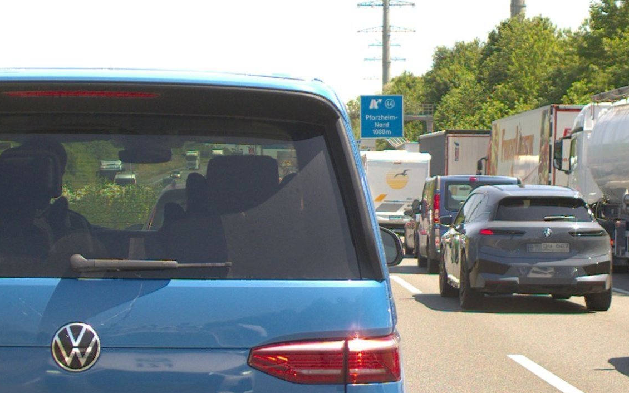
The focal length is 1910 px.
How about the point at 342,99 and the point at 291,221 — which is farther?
the point at 342,99

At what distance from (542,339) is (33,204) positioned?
1563 cm

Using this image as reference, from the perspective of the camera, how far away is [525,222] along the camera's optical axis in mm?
24951

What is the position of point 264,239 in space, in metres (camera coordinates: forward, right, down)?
(5.05, -0.13, 0.11)

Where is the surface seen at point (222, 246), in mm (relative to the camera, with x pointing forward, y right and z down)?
(5052, -244, 131)

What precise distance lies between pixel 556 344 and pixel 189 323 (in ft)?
49.3

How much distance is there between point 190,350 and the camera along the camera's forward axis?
196 inches

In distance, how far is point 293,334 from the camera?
5022mm

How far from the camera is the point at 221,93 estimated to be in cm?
509

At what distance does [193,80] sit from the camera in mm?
5414

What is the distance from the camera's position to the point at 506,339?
20.4 m

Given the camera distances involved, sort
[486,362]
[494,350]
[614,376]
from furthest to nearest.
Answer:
1. [494,350]
2. [486,362]
3. [614,376]

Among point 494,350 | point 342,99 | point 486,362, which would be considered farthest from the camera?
point 494,350

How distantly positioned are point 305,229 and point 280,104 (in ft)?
1.19

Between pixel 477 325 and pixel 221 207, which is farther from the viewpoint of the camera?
pixel 477 325

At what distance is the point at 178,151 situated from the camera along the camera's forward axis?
5.11 meters

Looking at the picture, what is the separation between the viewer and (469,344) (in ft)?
64.2

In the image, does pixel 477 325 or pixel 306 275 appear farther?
pixel 477 325

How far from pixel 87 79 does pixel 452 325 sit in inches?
666

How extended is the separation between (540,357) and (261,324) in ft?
43.9

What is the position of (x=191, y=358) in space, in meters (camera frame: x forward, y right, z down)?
(4.98, -0.32, 0.42)

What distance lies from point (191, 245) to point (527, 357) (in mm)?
13440

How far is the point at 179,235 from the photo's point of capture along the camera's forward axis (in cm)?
508
